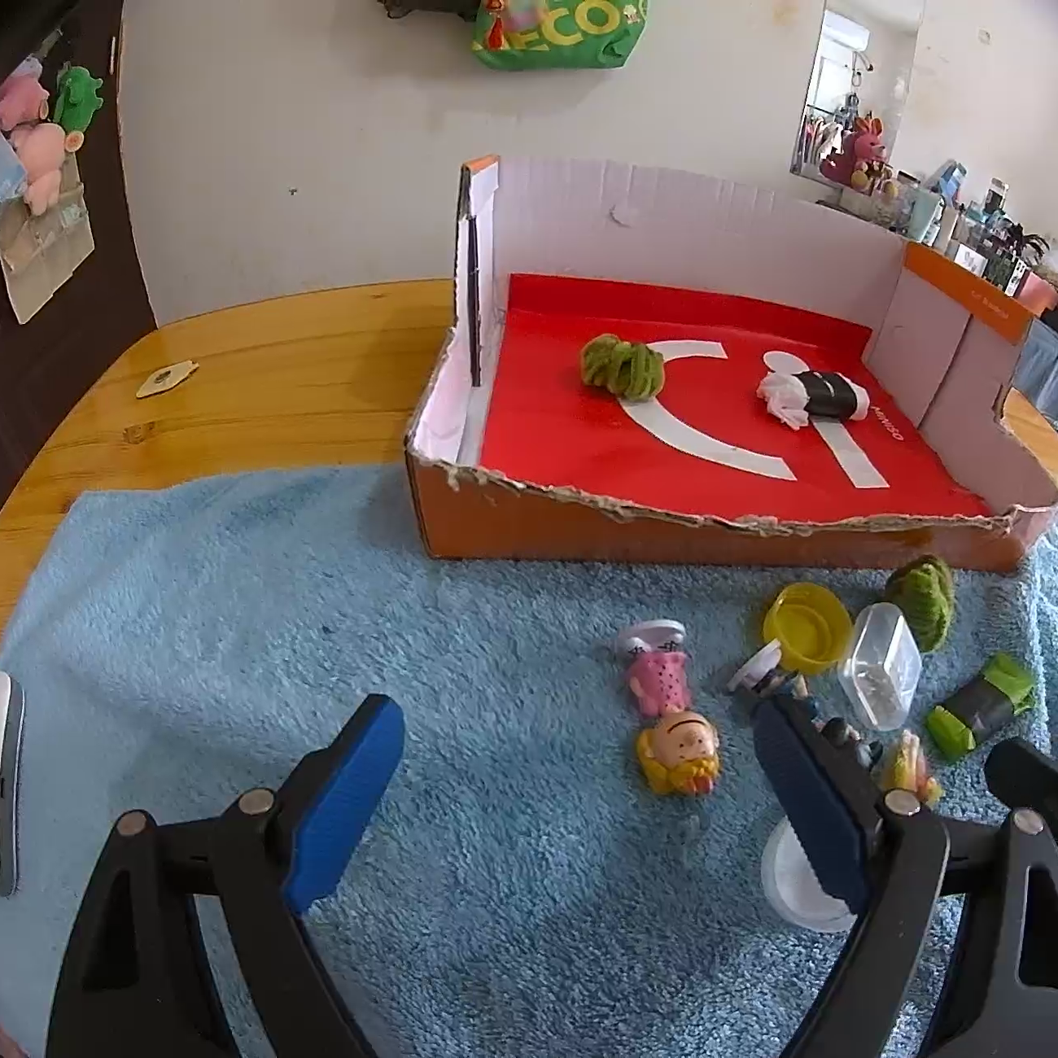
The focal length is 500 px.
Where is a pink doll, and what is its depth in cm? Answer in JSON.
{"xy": [671, 717], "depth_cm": 12.2}
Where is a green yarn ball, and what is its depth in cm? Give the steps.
Pixel: (622, 367)
Edges: (579, 357), (664, 381)
Span in the image = √((664 - 579)² + (381 - 357)²) = 88 px
Physical span ≈ 4.2 cm
Distance from the camera = focal length × physical span / span in the image = 500 × 4.2 / 88 = 23.9 cm
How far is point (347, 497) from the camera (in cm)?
17.9
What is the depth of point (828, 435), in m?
0.234
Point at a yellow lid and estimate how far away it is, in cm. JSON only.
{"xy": [807, 627], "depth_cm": 15.4}
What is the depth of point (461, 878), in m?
0.104
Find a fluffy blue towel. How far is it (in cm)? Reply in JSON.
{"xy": [456, 636], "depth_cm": 14.8}
